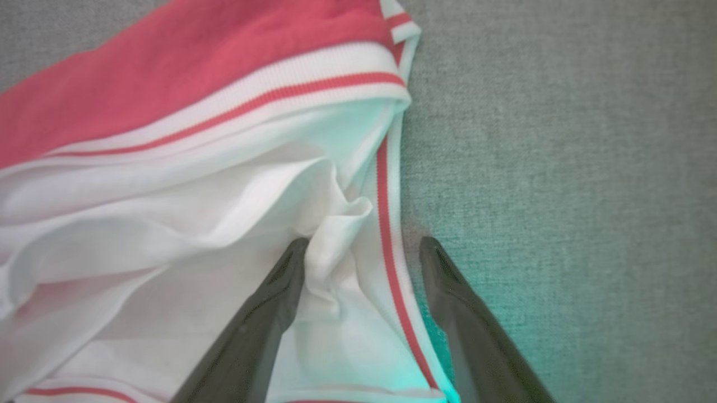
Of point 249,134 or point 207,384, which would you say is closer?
point 207,384

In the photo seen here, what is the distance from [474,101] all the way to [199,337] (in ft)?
0.436

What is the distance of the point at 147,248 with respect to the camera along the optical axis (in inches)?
3.64

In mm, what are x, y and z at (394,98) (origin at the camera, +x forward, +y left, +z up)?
(82, -10, 37)

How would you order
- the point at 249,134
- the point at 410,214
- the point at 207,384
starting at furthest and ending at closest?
the point at 410,214 > the point at 249,134 > the point at 207,384

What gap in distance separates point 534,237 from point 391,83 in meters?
0.074

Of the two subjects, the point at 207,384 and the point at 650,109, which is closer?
the point at 207,384

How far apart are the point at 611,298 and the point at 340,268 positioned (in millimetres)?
101

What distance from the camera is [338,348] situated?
0.098 m

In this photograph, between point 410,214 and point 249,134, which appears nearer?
point 249,134

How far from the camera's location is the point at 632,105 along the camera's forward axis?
0.094 m

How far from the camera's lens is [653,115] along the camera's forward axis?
0.309 feet

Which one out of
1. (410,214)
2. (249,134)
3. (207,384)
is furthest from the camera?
(410,214)

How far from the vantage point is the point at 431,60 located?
97 millimetres

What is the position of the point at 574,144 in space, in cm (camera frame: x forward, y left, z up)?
(9.6, -7.6, 2.8)

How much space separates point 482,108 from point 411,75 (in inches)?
1.08

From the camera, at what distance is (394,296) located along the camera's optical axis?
10.0 cm

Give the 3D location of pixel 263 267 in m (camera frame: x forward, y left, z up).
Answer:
(0.100, 0.034, -0.016)

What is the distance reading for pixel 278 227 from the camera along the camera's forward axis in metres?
0.096

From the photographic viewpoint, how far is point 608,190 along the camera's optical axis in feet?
0.317

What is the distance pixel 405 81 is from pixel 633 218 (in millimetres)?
96

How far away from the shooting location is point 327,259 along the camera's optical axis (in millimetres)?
93

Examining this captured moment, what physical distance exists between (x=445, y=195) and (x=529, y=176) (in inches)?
1.19
